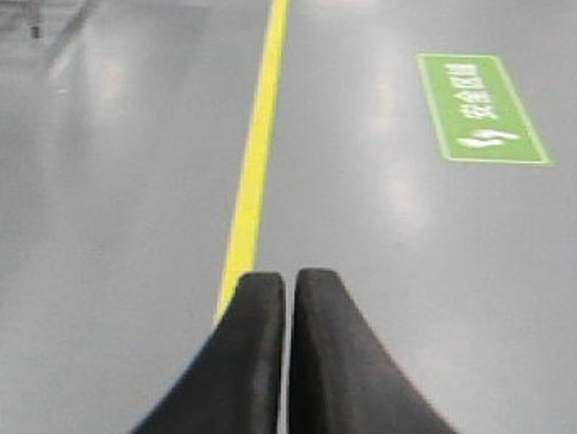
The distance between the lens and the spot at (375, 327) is 159.2 cm.
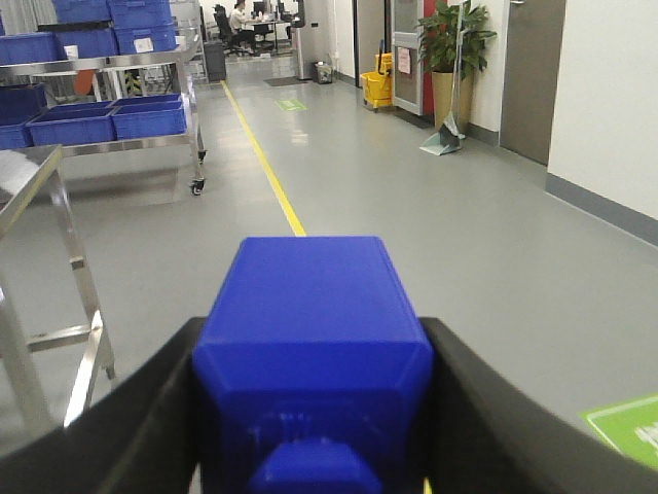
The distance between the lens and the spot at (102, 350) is 154.3 cm.
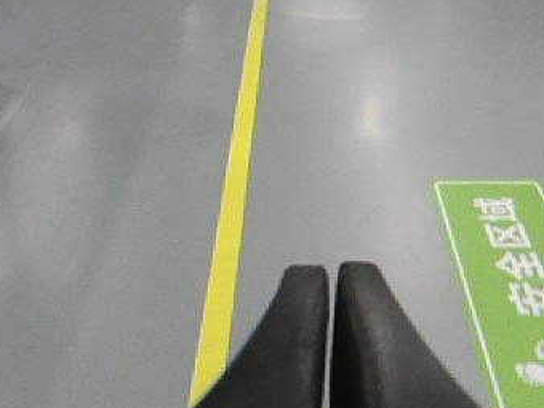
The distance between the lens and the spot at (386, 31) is 287.6 cm.
